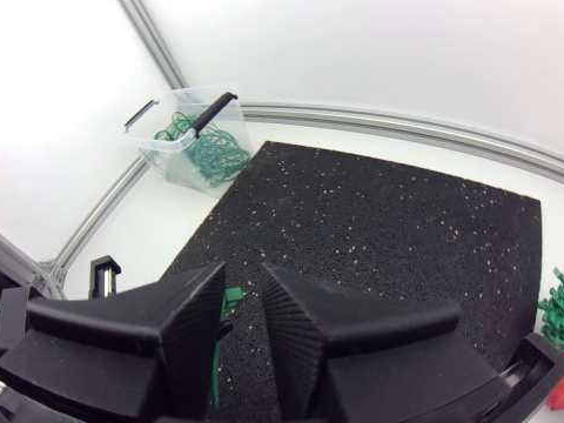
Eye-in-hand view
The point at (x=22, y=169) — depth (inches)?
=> Roughly 16.8 in.
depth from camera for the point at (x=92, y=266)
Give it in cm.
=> Roughly 17.4 cm.
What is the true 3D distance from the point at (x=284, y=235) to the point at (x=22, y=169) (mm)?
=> Roughly 663 mm.
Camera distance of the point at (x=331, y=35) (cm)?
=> Roughly 43.4 cm.
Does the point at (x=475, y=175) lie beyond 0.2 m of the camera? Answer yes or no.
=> Yes.
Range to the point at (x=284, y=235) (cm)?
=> Roughly 43.0 cm.
